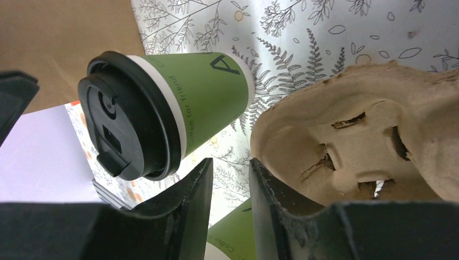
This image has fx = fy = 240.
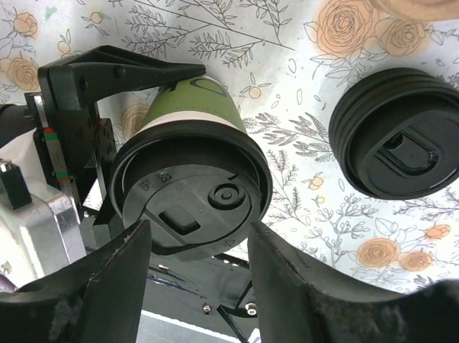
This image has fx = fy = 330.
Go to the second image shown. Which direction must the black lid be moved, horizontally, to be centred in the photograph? left
